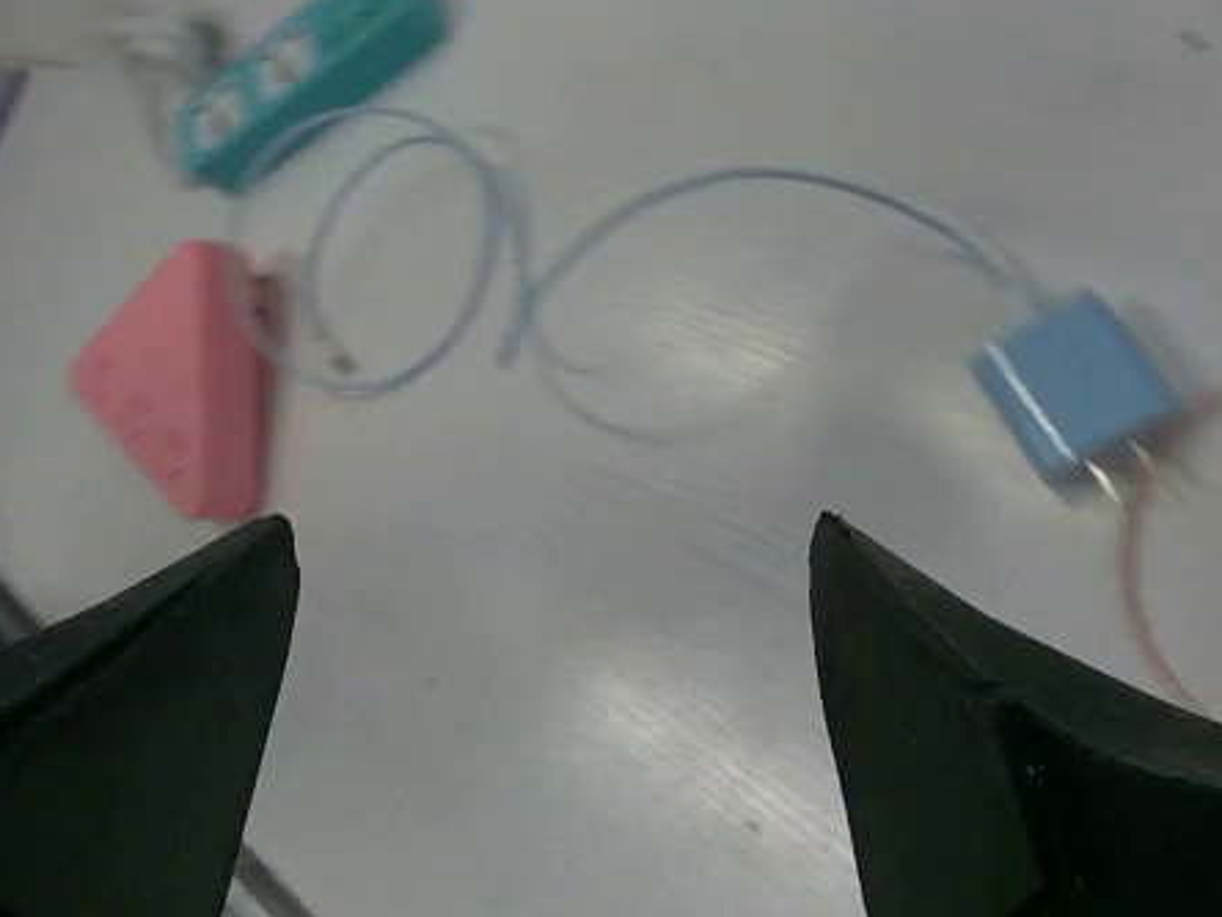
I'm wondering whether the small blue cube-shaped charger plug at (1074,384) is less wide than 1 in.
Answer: No
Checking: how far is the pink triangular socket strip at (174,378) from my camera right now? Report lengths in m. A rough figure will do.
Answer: 0.51 m
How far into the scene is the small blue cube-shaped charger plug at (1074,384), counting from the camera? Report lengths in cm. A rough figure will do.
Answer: 30 cm
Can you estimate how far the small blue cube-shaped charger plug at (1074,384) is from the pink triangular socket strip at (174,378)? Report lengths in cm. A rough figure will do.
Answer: 39 cm
